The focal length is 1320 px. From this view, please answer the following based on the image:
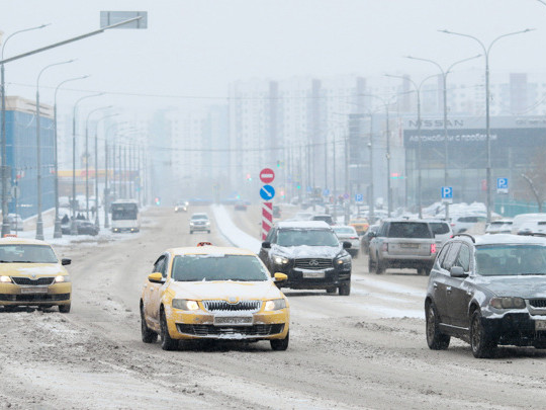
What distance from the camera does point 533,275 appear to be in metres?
15.8

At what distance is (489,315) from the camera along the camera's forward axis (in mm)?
15105

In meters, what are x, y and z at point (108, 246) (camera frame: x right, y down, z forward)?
(-8.80, 2.22, 70.95)

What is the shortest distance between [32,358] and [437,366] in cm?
477

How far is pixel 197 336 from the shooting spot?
1643 centimetres

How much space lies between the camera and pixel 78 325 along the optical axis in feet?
70.5

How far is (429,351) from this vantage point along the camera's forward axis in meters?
16.9

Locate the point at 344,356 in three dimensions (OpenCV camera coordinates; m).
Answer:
(0.87, 1.85, 16.13)

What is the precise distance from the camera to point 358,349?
1707 centimetres

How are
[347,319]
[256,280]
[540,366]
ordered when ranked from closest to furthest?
[540,366] < [256,280] < [347,319]

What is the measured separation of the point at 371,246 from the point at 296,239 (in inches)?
423

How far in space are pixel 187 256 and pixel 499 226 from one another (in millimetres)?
47393

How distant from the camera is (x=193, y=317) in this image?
1640 cm

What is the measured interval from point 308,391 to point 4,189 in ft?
171

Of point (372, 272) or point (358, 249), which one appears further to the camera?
point (358, 249)

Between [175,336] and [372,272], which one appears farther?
[372,272]

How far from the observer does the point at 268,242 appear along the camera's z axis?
3175 centimetres

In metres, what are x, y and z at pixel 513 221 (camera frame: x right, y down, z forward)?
(11.60, 0.78, 63.81)

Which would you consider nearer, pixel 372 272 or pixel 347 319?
pixel 347 319

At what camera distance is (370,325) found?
70.5 ft

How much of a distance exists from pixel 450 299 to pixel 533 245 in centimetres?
123

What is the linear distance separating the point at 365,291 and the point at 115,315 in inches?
388

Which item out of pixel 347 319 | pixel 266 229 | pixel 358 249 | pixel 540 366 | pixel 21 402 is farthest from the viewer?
pixel 358 249
